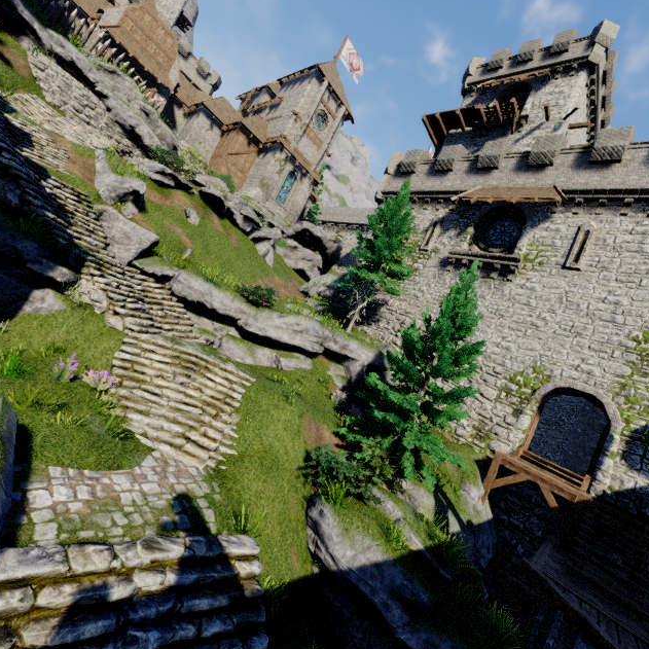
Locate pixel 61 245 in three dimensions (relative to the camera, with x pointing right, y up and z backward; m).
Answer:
(-8.45, 2.54, -10.52)

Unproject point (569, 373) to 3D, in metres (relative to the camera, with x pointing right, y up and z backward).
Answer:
(11.48, -2.31, -15.48)

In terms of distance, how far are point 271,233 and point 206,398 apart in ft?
61.4

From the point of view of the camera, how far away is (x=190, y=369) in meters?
10.7

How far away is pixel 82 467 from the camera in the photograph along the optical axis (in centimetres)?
626

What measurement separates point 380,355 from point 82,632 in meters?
13.5

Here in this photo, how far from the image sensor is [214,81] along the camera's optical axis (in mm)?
45885

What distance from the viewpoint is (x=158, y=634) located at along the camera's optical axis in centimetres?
452

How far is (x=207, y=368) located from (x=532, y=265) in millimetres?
17523

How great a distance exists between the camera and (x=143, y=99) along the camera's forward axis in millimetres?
23466

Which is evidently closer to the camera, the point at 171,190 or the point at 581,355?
the point at 581,355

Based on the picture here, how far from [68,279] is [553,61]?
37948 mm

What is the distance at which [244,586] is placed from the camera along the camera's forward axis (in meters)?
5.74

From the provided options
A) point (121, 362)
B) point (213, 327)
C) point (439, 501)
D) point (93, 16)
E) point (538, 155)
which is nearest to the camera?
point (121, 362)

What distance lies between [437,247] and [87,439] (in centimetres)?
2110

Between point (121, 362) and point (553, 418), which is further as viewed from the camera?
point (553, 418)

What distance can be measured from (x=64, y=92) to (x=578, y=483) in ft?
112

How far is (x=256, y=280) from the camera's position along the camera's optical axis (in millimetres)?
22271

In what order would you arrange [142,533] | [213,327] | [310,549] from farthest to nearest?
[213,327] > [310,549] > [142,533]

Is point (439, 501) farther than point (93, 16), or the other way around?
point (93, 16)

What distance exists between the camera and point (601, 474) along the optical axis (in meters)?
13.5

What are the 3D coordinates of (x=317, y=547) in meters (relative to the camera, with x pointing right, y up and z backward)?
(-0.18, -5.43, -8.04)

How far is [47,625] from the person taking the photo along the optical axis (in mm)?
3843
